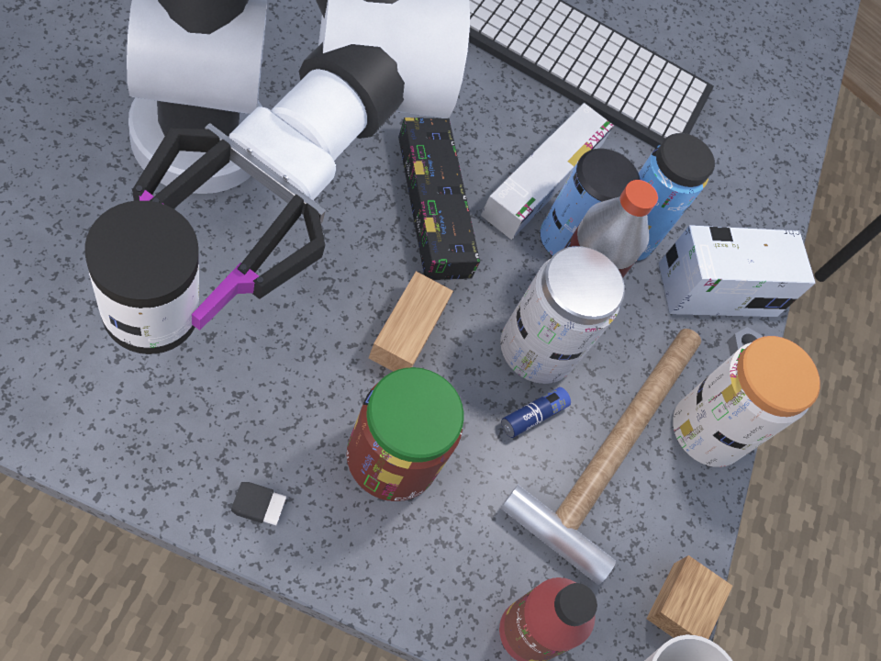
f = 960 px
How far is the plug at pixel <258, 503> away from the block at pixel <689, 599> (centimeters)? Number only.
38.8
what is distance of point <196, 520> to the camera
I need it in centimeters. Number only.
81.1
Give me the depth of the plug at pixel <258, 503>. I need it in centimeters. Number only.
81.7
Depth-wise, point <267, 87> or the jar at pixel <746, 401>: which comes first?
jar at pixel <746, 401>
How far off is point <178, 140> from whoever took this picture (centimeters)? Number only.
71.1
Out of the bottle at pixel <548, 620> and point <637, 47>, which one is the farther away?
point <637, 47>
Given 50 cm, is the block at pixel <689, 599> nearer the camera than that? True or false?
False.
